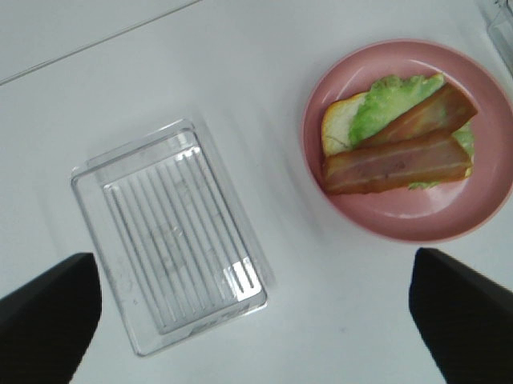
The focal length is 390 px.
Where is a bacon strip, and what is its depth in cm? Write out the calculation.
Position in the image: (430, 158)
Edges: (324, 173), (466, 152)
Apparent span = sqrt((466 - 324)^2 + (173 - 152)^2) = 144 px
Physical span: about 13.2 cm
Depth = focal length * physical span / apparent span = 390 * 13.2 / 144 = 35.8 cm
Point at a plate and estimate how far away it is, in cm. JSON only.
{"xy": [441, 212], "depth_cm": 39.3}
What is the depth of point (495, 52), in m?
0.420
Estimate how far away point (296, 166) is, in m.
0.420
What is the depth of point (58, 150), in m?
0.443
